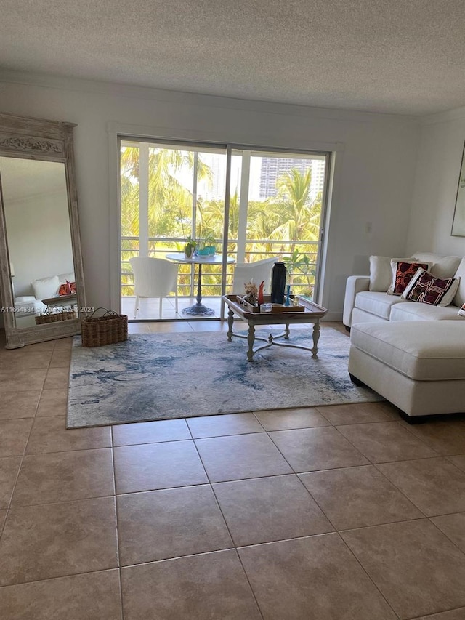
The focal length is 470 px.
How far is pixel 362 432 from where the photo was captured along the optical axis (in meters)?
2.85

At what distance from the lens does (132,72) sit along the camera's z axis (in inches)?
163

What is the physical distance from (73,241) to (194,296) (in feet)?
6.25

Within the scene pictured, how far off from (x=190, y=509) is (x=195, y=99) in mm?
4120

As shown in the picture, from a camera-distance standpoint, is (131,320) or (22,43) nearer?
(22,43)

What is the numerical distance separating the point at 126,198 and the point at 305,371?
3.20 meters

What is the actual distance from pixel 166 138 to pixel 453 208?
3156 mm

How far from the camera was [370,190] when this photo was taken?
18.2 feet

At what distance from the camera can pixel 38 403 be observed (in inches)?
120

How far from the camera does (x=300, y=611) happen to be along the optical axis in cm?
157

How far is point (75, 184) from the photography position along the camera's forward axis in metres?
4.61

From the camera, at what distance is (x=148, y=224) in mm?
5664

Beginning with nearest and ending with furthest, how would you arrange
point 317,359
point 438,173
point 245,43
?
point 245,43
point 317,359
point 438,173

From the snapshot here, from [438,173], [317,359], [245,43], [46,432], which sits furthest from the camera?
[438,173]

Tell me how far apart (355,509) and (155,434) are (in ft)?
3.88

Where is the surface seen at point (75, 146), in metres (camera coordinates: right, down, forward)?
(-1.54, -1.61, 4.64)

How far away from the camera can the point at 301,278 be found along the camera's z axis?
5.77 meters

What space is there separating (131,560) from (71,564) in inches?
8.4

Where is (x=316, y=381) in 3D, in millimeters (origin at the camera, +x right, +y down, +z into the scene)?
(646, 548, 3617)

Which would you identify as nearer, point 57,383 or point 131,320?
point 57,383

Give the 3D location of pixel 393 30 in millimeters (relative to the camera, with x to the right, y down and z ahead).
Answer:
(987, -1711, 2883)

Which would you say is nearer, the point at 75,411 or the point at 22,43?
the point at 75,411

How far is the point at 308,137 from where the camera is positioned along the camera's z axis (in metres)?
5.23
